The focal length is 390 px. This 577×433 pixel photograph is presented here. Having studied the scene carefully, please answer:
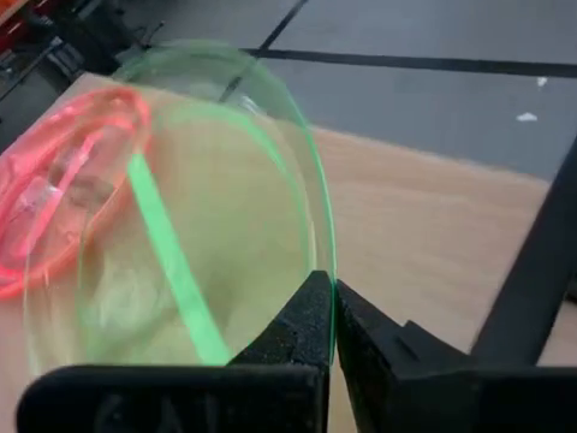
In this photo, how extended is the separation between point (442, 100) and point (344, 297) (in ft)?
5.184

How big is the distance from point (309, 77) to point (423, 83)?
557 millimetres

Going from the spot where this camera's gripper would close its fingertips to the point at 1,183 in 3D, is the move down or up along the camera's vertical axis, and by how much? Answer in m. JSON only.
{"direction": "up", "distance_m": 0.041}

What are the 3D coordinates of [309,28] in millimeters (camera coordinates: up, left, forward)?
(1010, -112, 2084)

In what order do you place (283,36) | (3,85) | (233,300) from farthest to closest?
(3,85) > (283,36) > (233,300)

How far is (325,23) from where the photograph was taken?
204.4 centimetres

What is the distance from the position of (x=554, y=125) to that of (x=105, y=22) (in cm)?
258.4

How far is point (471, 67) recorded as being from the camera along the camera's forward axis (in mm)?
1510

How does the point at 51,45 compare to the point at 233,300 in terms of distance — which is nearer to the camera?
the point at 233,300

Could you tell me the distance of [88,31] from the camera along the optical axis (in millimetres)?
2411

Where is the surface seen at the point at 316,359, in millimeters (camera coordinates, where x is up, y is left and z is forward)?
(-22, -4, 61)

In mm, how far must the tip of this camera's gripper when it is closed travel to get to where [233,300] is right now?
56

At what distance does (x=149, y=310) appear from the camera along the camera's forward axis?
0.547 feet

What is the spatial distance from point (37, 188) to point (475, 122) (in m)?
1.436

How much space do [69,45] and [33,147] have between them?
257.1 centimetres

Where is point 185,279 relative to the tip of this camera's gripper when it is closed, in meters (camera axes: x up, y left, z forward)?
(-0.008, 0.054, 0.055)

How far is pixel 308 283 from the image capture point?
0.096 meters

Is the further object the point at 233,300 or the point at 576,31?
the point at 576,31

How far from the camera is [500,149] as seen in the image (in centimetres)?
128.7

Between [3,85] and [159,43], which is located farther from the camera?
[3,85]

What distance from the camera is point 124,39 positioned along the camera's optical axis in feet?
8.592

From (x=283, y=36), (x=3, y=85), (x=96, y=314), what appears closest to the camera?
(x=96, y=314)

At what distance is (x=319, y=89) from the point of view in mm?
1800

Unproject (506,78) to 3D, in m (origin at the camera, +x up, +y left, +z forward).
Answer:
(0.505, -0.801, 1.421)

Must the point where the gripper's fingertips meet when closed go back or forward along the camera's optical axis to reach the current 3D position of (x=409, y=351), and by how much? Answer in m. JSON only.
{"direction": "back", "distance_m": 0.047}

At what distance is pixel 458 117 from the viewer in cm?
141.6

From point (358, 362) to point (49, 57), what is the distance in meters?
2.798
